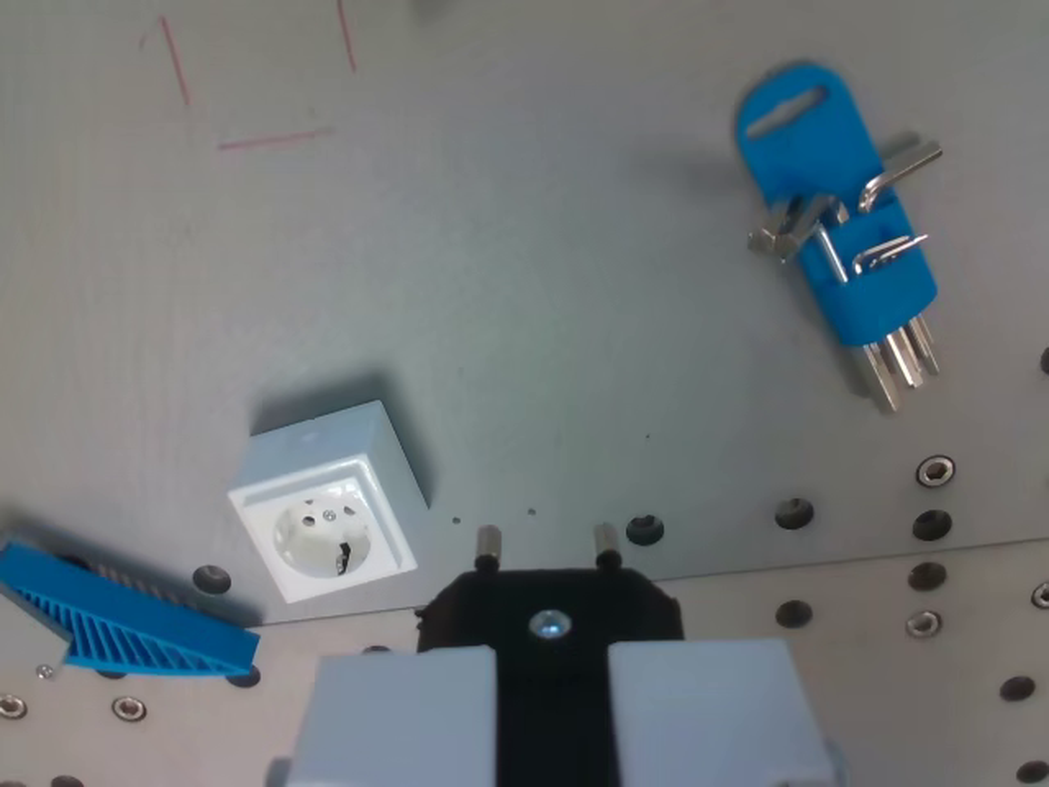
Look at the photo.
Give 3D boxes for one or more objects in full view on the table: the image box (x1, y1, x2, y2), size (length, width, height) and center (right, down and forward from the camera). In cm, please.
1. blue hex key set: [736, 64, 942, 413], [14.0, 7.3, 4.5], [13.6, -5.9, 38.2] cm
2. white power socket: [229, 402, 426, 602], [6.3, 6.2, 5.1], [-8.2, 4.4, 43.1] cm

